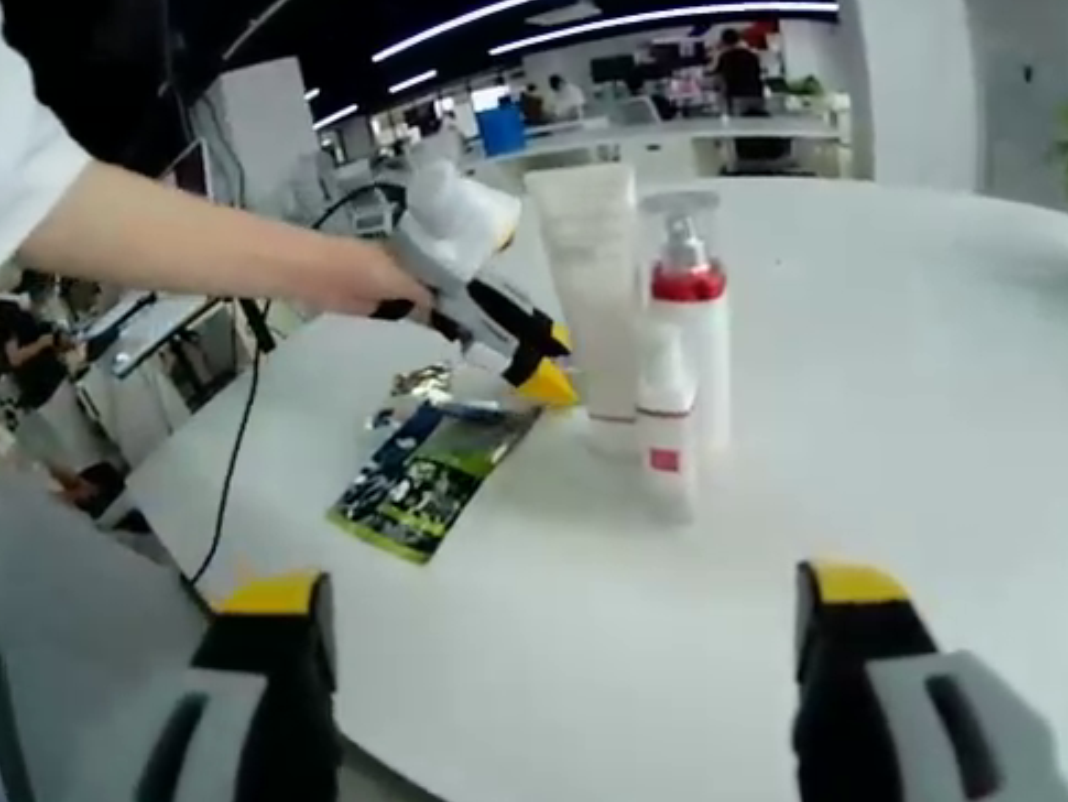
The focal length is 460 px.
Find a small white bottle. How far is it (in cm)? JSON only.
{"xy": [663, 382], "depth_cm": 20.6}
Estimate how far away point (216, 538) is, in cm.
29.9
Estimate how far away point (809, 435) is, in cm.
28.3
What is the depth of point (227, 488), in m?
0.358
